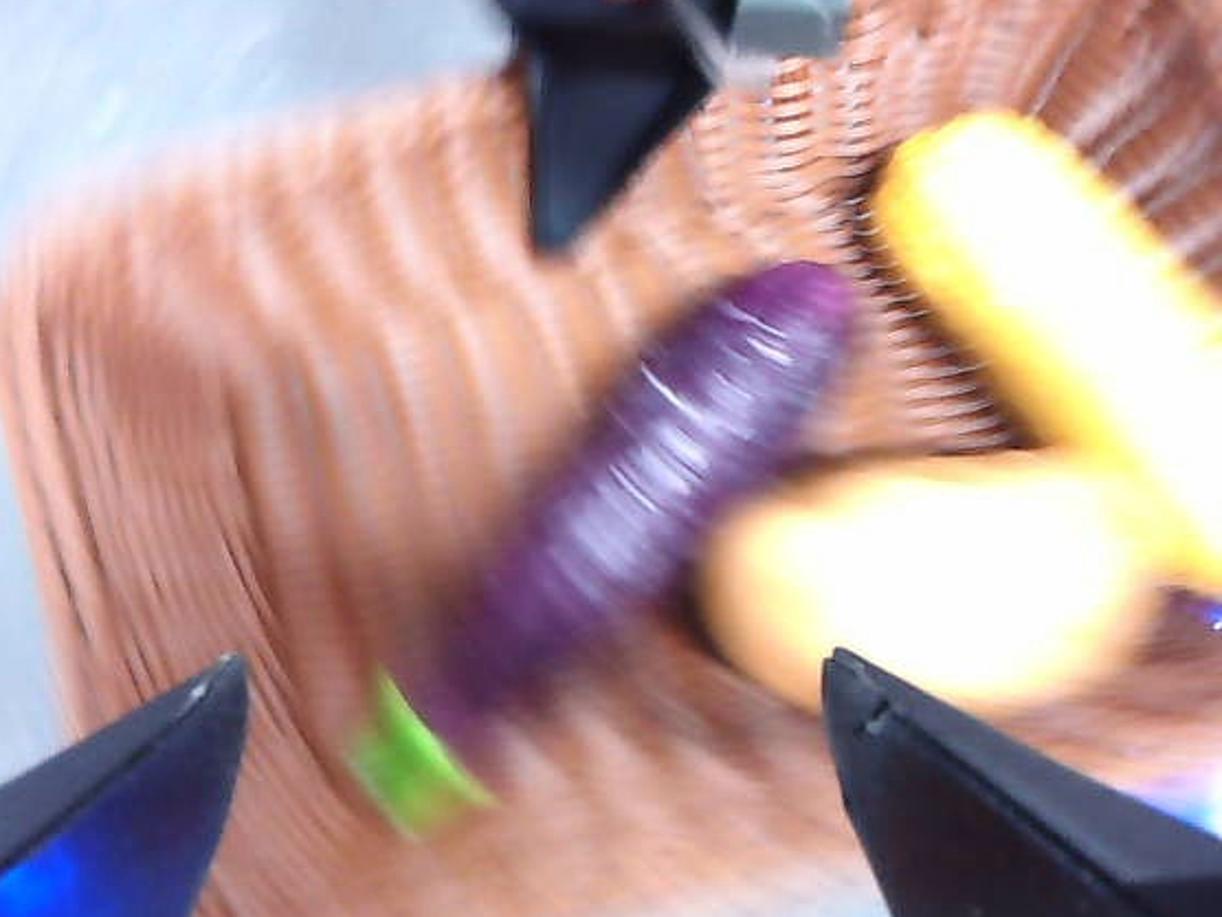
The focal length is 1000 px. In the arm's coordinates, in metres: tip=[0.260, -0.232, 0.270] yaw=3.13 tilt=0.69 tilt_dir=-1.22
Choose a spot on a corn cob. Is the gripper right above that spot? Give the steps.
Corn cob: at (1058, 328)
Spot straight below the gripper: (724, 739)
Error right in the picture: about 0.105 m
Error up in the picture: about 0.106 m
Picture right, in the arm's axes = (cos(yaw), sin(yaw)) = (cos(3.13), sin(3.13)) = (-1.000, 0.012)
Picture up, in the arm's axes = (-sin(yaw), cos(yaw)) = (-0.012, -1.000)
Move = error right * picture right + error up * picture up = 0.105 * (-1.000, 0.012) + 0.106 * (-0.012, -1.000) = (-0.106, -0.105) m
Goal = tip + move = (0.260, -0.232) + (-0.106, -0.105) = (0.154, -0.337) m
Distance to move = sqrt((-0.106)^2 + (-0.105)^2) = 0.149 m
Lined up (within 0.02 m)? 0.149 >= 0.02, so no
